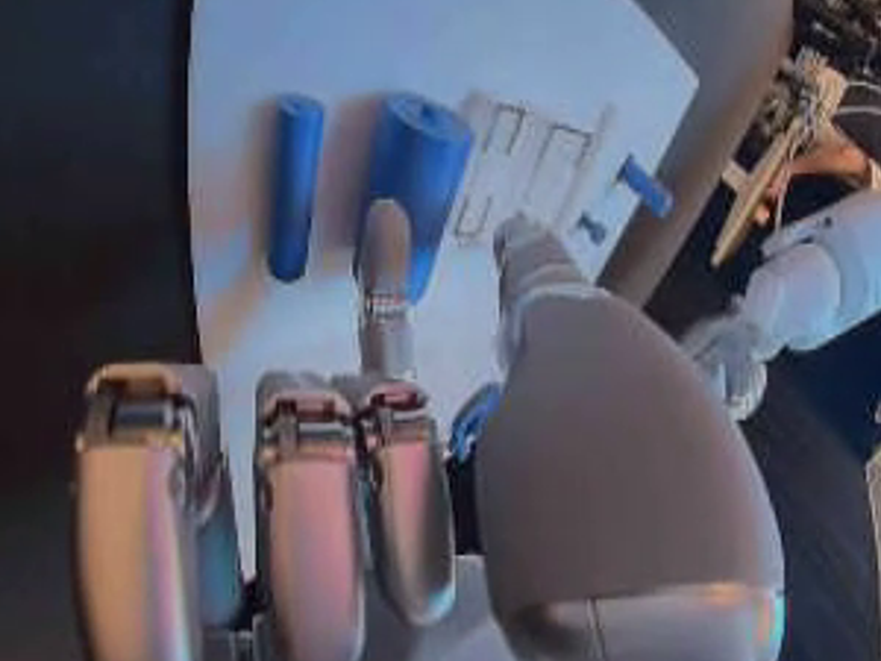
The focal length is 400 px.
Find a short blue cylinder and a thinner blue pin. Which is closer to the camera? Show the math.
Short blue cylinder: pixel (418, 145), depth ≈ 11.8 cm
Thinner blue pin: pixel (295, 116), depth ≈ 9.8 cm
Comparison: 9.8 < 11.8
Closer: thinner blue pin
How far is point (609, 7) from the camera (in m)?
0.171
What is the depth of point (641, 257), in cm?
50.5
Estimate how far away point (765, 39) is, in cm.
36.5
